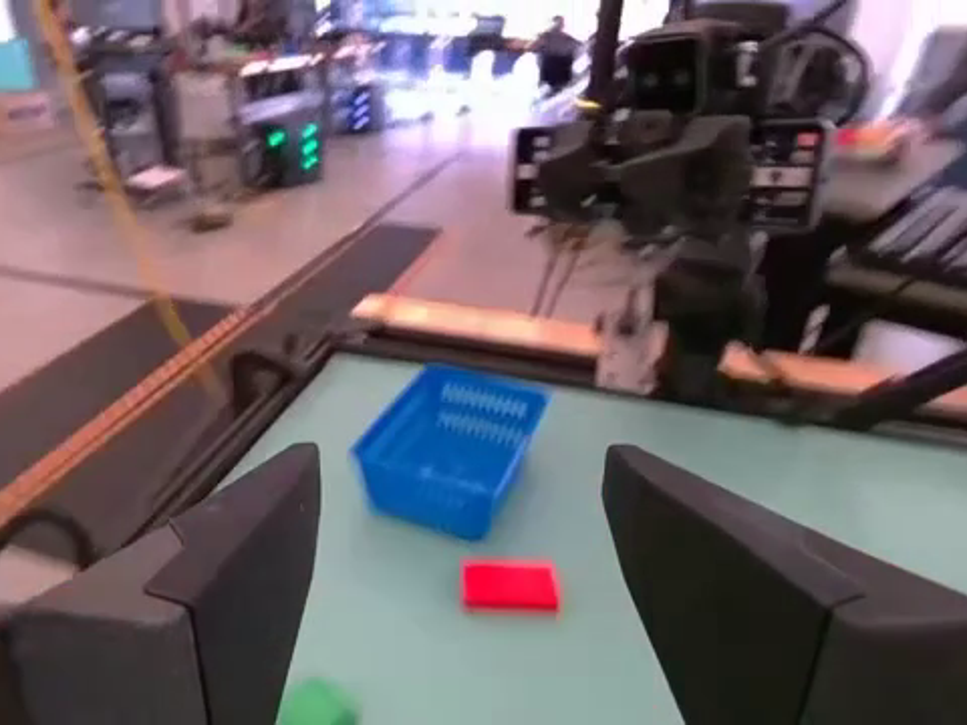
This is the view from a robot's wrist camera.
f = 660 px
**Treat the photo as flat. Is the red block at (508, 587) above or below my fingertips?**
below

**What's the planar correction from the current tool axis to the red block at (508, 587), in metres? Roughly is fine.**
0.06 m right and 0.22 m down

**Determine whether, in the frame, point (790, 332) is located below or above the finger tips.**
above

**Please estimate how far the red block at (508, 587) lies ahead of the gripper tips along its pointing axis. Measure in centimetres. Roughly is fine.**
~25 cm

